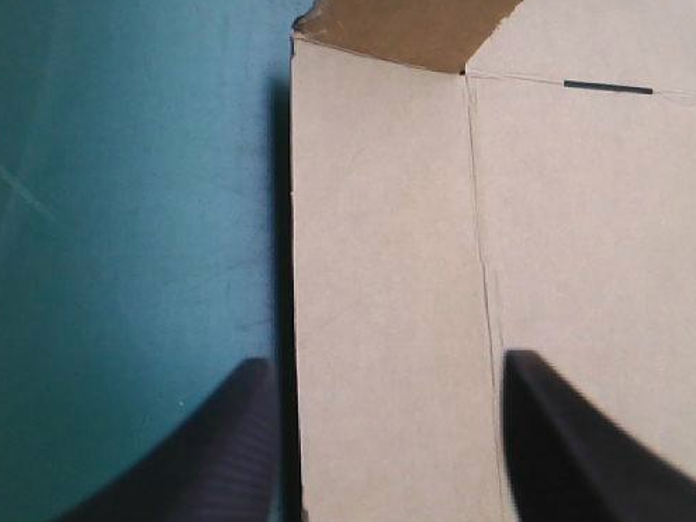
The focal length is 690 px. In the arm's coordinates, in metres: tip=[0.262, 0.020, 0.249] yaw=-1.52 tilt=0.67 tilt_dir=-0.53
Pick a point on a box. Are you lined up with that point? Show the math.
Box: at (572, 231)
Going straight down, the gripper lands at: (210, 379)
Gap right in the image ≈ 0.189 m
Gap up in the image ≈ 0.070 m
Image right, in the arm's axes = (cos(yaw), sin(yaw)) = (cos(-1.52), sin(-1.52)) = (0.051, -0.999)
Image up, in the arm's axes = (-sin(yaw), cos(yaw)) = (0.999, 0.051)
Move = gap right · image right + gap up · image up = 0.189 · (0.051, -0.999) + 0.070 · (0.999, 0.051) = (0.080, -0.185) m
Target = tip + move = (0.262, 0.020) + (0.080, -0.185) = (0.342, -0.165) m
Length of the move = √(0.080² + (-0.185)²) = 0.202 m
Lined up (within 0.02 m)? 0.202 ≥ 0.02, so no
